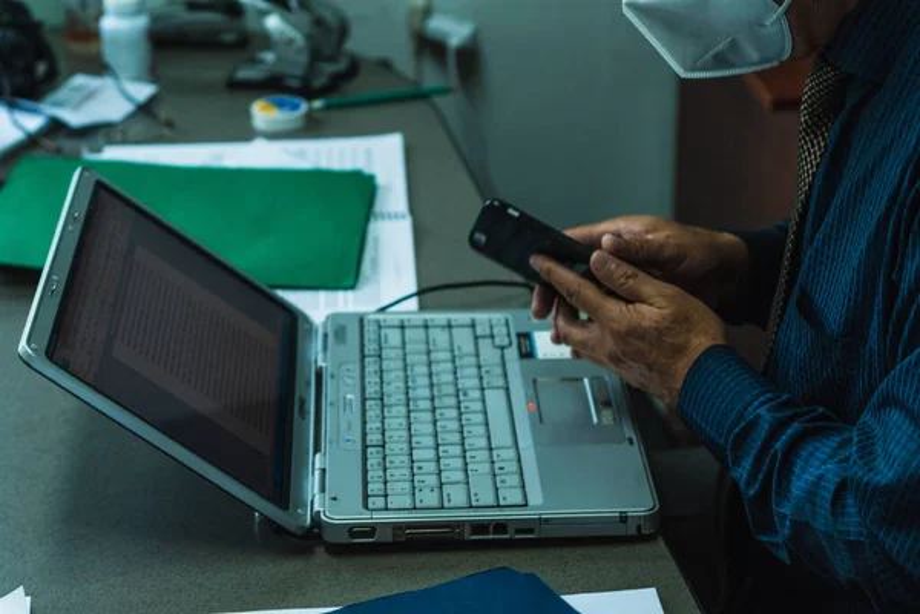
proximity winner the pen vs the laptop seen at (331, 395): The laptop.
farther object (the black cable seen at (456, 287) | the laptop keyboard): The black cable.
